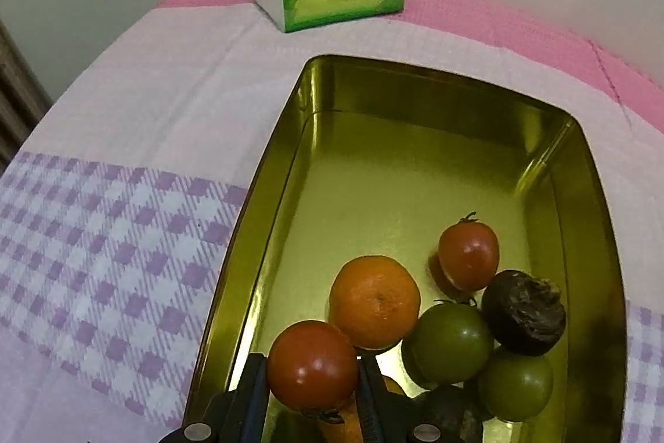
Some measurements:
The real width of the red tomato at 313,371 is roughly 2.8 cm.
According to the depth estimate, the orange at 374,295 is 14.7 cm from the camera.
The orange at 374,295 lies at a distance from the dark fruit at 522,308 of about 6.2 cm.
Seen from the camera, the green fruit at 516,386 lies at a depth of 12.6 cm.
